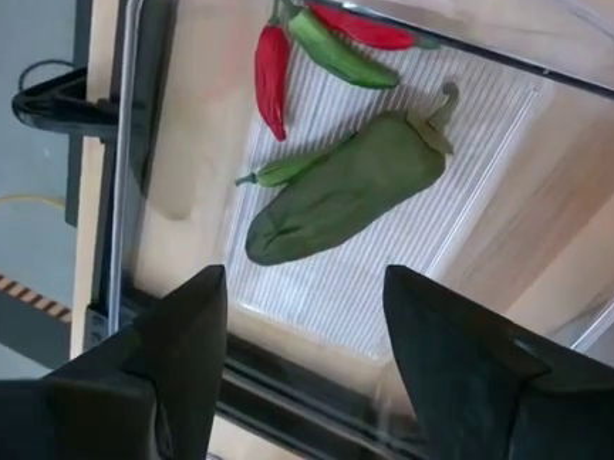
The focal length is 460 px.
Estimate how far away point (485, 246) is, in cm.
24.1
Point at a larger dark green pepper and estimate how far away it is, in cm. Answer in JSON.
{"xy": [383, 166], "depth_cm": 20.0}
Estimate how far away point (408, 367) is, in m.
0.091
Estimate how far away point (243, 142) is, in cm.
25.3
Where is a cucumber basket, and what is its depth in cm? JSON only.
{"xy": [566, 146], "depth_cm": 20.4}
